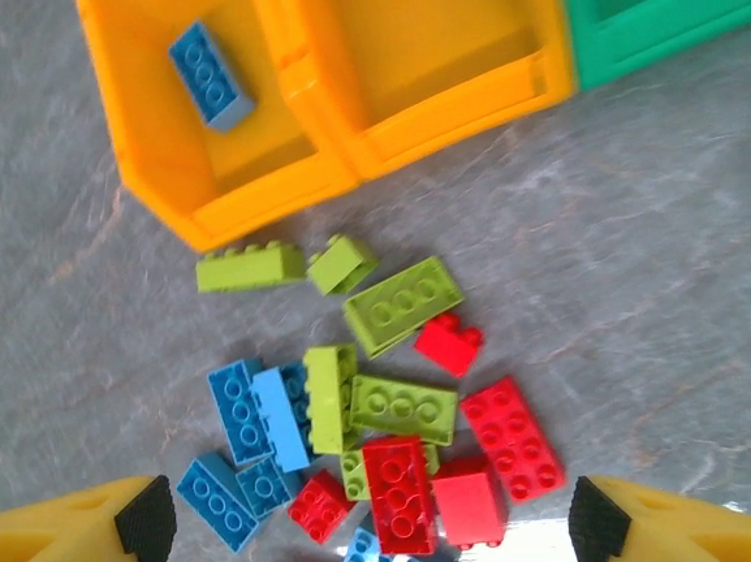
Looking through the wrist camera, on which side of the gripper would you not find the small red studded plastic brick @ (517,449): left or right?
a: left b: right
a
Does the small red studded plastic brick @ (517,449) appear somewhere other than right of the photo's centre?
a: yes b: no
b
